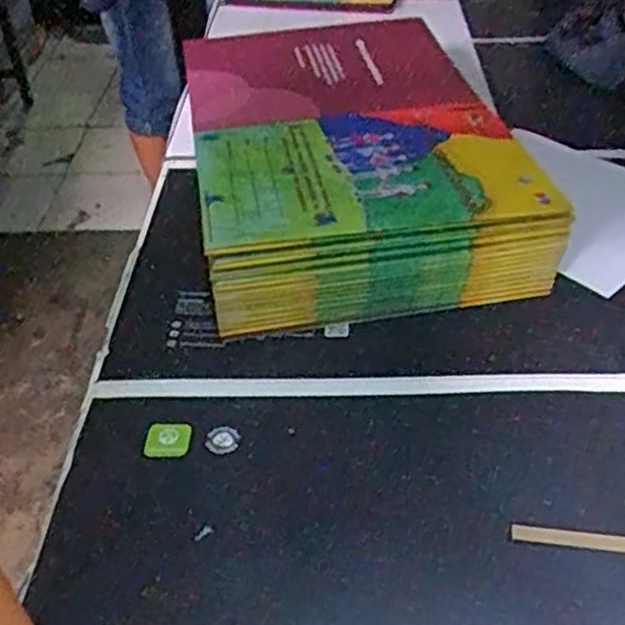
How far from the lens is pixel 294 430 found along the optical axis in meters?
0.453

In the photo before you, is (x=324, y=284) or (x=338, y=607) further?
(x=324, y=284)

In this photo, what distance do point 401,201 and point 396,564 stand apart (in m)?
0.229

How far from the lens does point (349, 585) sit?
40.1 centimetres

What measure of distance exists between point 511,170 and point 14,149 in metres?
2.529

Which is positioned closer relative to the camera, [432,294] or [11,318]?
[432,294]

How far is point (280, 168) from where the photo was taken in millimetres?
534

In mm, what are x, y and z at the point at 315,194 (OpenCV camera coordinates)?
(2, -81, 506)

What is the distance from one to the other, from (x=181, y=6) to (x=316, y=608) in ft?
4.353

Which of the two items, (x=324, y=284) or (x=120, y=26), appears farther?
(x=120, y=26)

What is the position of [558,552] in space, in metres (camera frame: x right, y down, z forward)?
(0.128, 0.124, 0.384)

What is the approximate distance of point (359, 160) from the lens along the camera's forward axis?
0.544 metres

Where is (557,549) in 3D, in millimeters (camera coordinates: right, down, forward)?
(127, 123, 385)

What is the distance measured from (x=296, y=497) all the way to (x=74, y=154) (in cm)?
251.1

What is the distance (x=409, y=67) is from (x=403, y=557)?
0.530 meters

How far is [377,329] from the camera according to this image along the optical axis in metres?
0.524

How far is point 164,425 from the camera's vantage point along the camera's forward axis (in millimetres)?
452

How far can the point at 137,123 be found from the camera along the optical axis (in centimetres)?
171.1

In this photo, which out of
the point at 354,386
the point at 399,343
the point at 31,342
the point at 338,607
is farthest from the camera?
the point at 31,342

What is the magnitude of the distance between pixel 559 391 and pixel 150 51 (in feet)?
4.611

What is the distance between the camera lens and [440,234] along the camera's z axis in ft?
1.604

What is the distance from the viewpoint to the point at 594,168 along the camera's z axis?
0.707 m

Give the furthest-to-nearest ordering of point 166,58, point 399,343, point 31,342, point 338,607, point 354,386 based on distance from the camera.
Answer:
1. point 31,342
2. point 166,58
3. point 399,343
4. point 354,386
5. point 338,607
